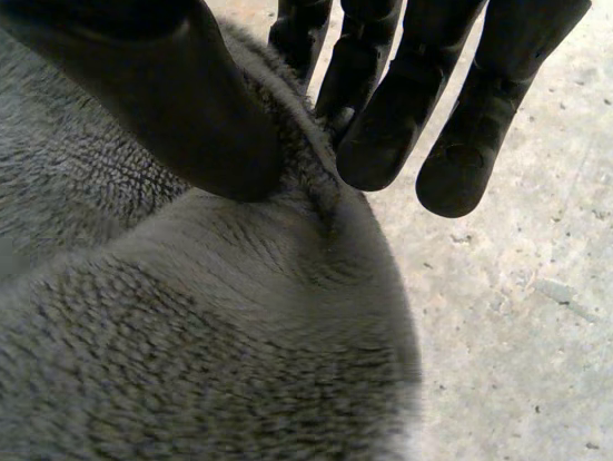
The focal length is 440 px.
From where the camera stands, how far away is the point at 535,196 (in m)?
0.548

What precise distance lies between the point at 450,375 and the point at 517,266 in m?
0.154

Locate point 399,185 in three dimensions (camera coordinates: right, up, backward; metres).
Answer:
(0.126, 0.061, -0.587)

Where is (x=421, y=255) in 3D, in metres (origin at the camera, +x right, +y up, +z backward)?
(0.143, -0.031, -0.549)

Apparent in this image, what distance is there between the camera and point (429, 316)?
523mm

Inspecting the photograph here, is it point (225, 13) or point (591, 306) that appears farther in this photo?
point (225, 13)

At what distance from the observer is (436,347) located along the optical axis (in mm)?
510

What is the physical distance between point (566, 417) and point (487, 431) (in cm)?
8.4

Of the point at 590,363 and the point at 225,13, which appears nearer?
the point at 590,363

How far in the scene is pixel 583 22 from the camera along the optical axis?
2.032ft

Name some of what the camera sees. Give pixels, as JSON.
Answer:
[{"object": "towel", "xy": [183, 342]}]

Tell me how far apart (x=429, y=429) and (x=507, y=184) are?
0.313 meters

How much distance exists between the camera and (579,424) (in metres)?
0.461

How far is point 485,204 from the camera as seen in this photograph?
0.556 meters

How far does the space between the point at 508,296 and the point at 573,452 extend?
0.551 ft

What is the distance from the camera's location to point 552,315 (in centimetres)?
50.0

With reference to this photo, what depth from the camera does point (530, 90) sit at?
59.8 cm
